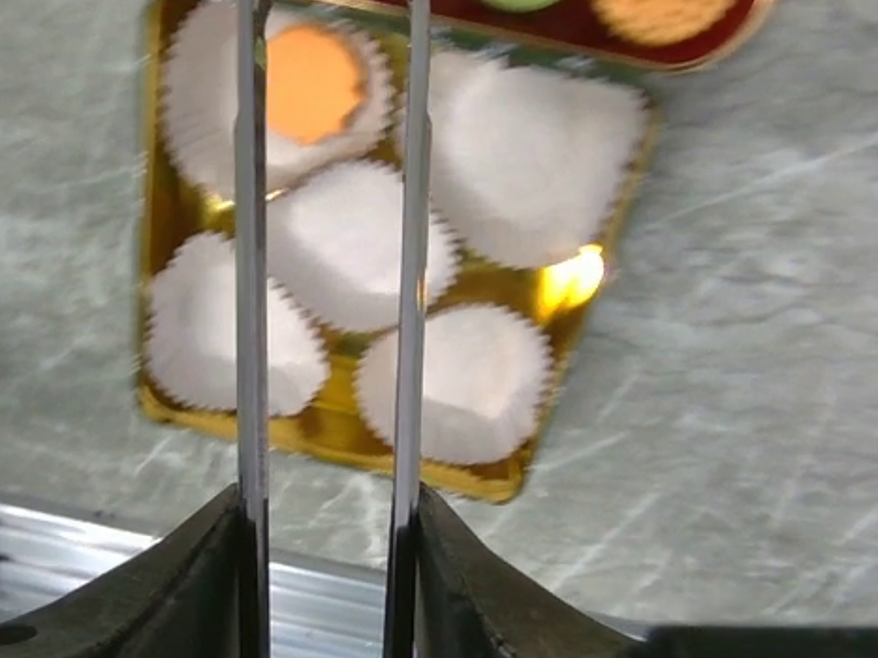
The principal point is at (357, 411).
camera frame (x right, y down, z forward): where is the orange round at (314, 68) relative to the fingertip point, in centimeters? [-0.9, -14.2, 11.5]
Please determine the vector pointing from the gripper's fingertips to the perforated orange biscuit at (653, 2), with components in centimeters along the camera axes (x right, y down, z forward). [10.5, -15.5, 9.6]
